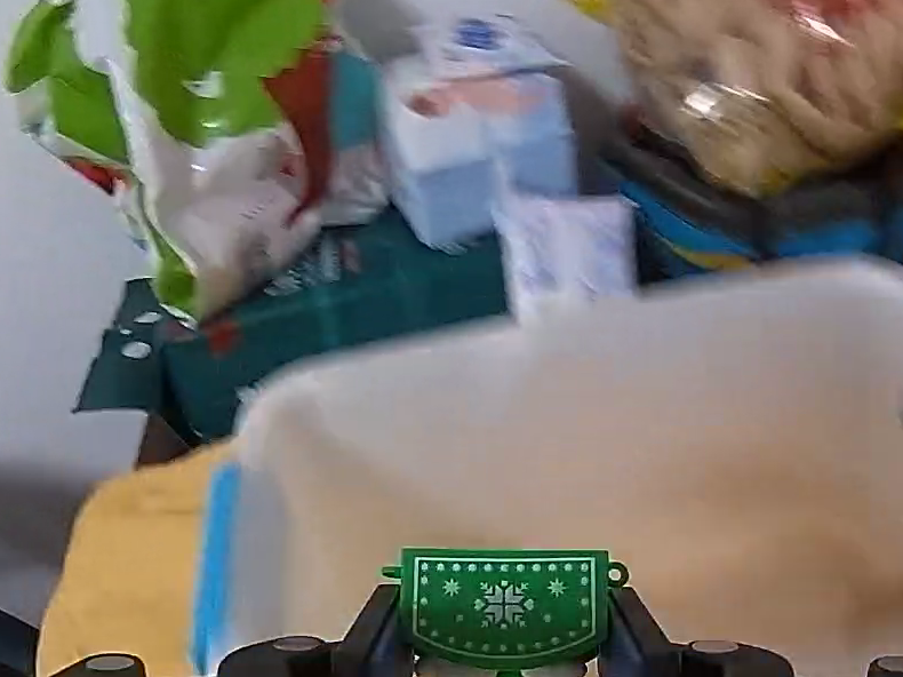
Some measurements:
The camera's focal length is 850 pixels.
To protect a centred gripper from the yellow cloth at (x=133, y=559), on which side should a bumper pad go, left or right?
left
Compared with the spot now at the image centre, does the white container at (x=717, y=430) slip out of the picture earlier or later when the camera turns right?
later
